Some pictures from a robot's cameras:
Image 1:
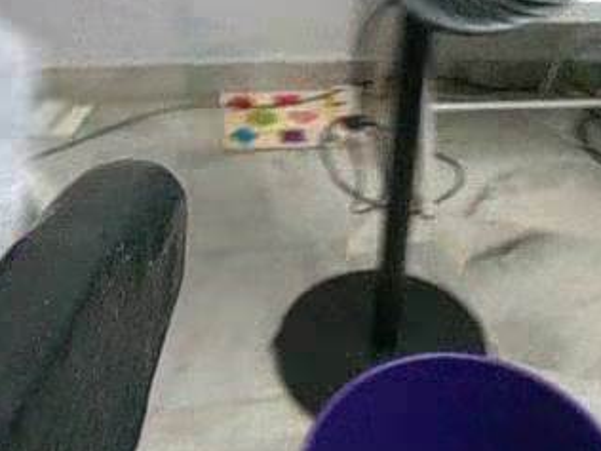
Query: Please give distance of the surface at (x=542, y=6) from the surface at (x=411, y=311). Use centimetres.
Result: 55.4
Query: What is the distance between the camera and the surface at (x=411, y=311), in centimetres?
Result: 109.0
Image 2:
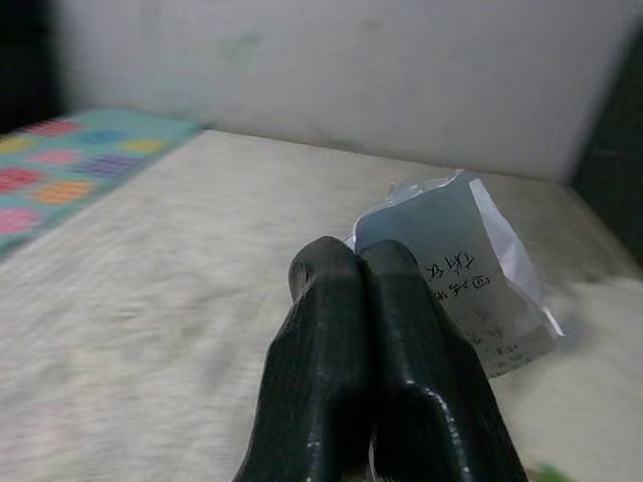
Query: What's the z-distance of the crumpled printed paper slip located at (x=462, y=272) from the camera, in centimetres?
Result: 10.9
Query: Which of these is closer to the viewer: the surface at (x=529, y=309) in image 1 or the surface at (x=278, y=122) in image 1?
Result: surface at (x=529, y=309) in image 1
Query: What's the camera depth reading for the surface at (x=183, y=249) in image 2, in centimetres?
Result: 79.8
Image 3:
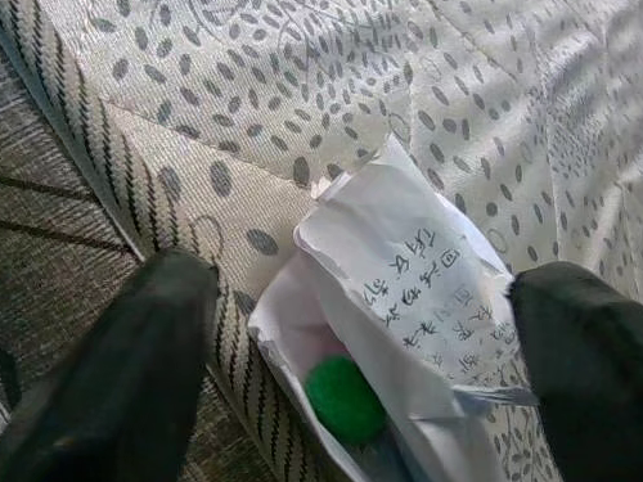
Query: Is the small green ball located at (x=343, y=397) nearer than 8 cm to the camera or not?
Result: No.
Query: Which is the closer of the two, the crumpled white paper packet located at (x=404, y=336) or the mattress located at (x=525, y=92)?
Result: crumpled white paper packet
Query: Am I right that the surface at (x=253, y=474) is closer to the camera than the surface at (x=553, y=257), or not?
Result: Yes.
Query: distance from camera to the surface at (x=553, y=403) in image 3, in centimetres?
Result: 8.5
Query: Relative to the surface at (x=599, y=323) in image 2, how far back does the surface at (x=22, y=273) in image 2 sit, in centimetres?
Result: 16.5
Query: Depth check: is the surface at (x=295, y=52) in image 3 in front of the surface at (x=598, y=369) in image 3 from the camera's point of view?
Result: No.
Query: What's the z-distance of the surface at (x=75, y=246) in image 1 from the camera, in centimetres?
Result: 7.7
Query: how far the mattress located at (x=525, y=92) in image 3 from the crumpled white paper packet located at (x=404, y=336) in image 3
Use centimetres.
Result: 15.4
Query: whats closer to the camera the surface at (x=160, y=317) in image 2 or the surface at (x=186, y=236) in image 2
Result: surface at (x=160, y=317) in image 2
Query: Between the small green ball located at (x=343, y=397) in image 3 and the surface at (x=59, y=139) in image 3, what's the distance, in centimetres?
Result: 7.4
